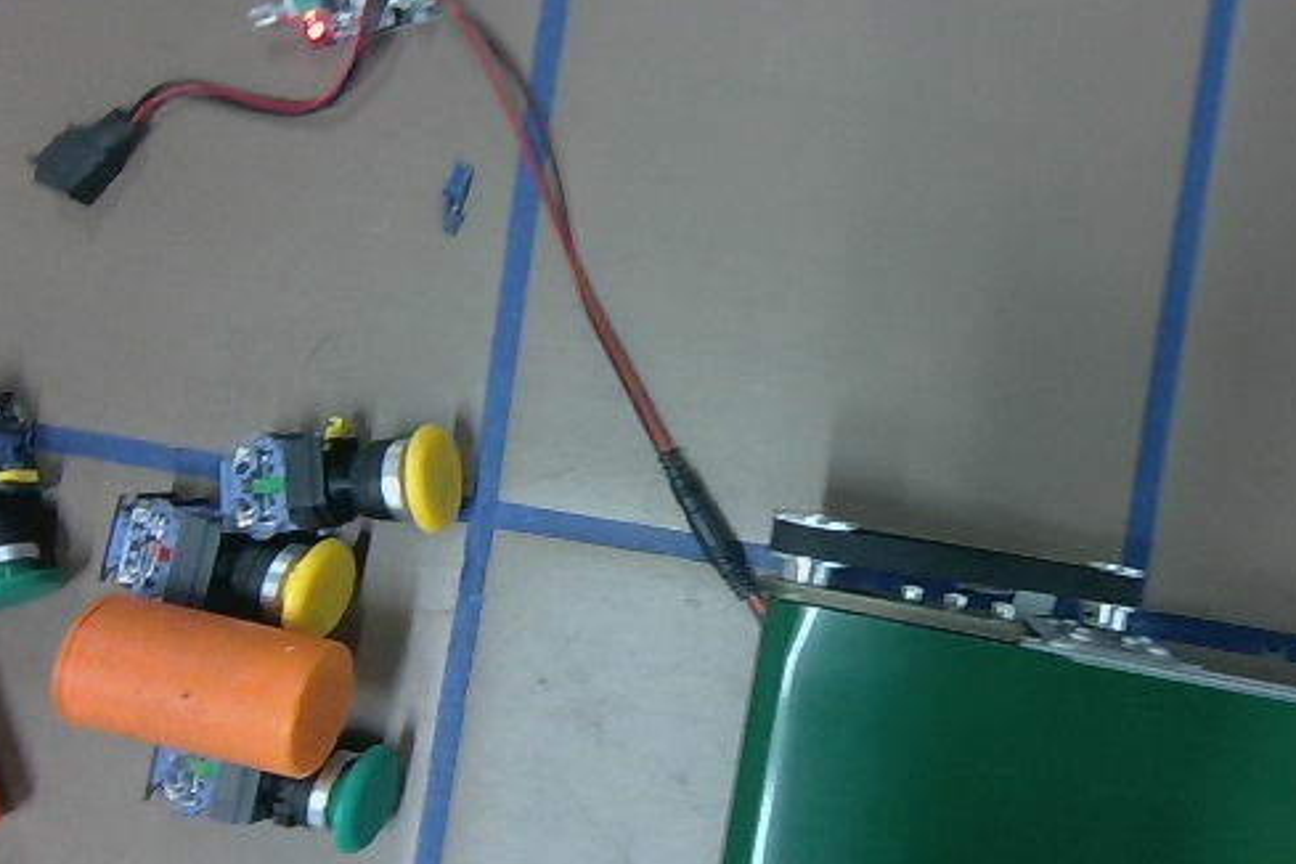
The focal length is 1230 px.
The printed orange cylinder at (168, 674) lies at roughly 39 cm from the camera.
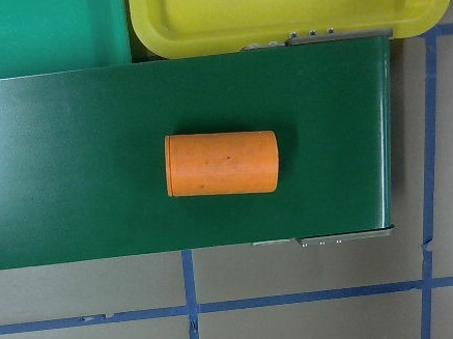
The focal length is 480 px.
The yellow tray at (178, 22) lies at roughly 42 cm from the camera.
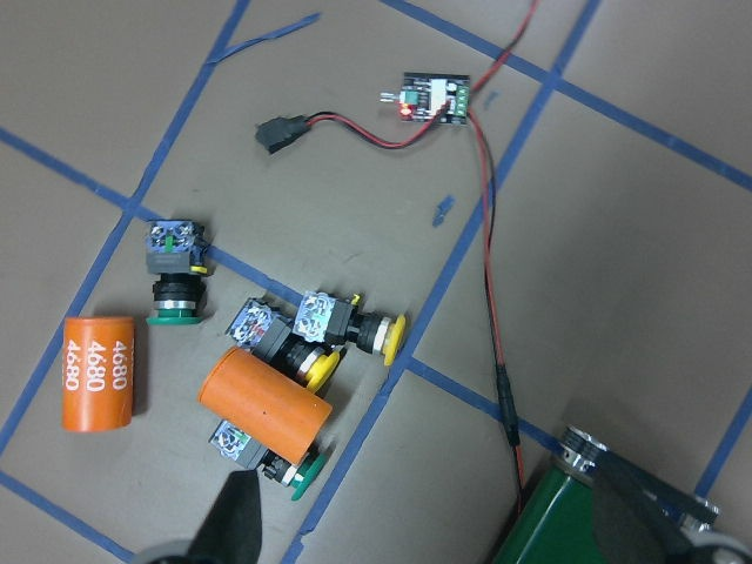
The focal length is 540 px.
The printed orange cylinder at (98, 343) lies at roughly 38 cm from the camera.
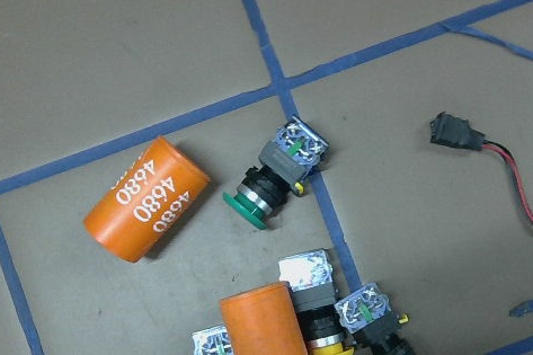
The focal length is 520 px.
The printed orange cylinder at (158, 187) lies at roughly 34 cm from the camera.
